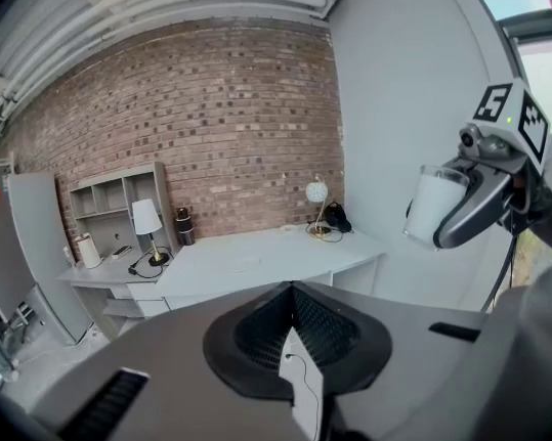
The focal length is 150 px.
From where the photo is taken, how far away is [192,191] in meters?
0.993

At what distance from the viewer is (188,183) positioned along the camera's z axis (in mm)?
973

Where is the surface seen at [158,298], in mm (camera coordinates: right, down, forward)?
(-588, 391, 644)

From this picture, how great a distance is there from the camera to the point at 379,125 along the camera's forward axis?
2.412ft

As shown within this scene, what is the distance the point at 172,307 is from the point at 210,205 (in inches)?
26.48

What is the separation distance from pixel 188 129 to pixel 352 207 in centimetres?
133.2

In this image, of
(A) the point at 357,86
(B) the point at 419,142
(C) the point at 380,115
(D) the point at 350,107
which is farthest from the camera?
(D) the point at 350,107

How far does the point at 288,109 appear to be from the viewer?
96.5 centimetres

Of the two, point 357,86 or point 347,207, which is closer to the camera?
point 357,86

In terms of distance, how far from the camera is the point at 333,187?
1.213m

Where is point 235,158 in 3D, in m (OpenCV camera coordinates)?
(-0.282, -0.419, 0.993)

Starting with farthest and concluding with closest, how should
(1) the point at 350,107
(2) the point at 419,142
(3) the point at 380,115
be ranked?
(1) the point at 350,107 > (3) the point at 380,115 > (2) the point at 419,142

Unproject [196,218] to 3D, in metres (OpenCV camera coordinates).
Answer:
(-0.565, -0.010, 1.049)

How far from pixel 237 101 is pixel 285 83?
0.388 meters

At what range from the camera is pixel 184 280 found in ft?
2.067

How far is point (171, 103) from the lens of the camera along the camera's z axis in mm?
786

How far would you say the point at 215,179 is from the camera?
1005 mm

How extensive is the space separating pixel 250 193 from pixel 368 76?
1167mm

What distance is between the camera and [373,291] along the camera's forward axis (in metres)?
0.987

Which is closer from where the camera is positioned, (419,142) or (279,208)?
(419,142)

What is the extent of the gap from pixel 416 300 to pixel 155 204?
1742mm

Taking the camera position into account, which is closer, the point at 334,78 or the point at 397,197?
the point at 397,197

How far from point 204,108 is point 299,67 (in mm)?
793
